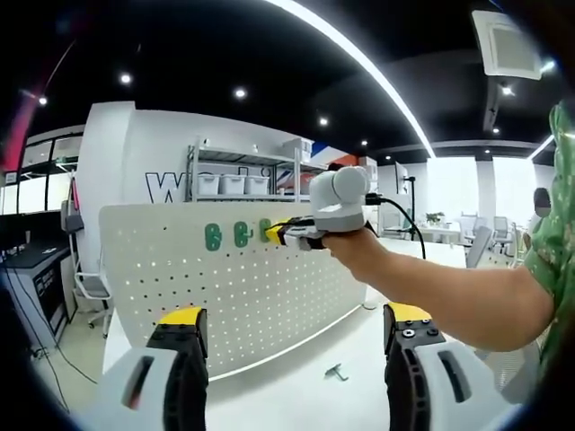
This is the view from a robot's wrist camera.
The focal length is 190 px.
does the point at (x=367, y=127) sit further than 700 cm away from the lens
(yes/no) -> no
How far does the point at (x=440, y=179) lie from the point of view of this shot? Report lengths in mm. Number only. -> 4401
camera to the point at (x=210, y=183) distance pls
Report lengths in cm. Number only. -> 202.3
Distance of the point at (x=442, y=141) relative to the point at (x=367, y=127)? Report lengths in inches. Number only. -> 90.9
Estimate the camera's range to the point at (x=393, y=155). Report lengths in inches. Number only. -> 203.7
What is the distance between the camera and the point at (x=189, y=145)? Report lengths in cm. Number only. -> 226.4
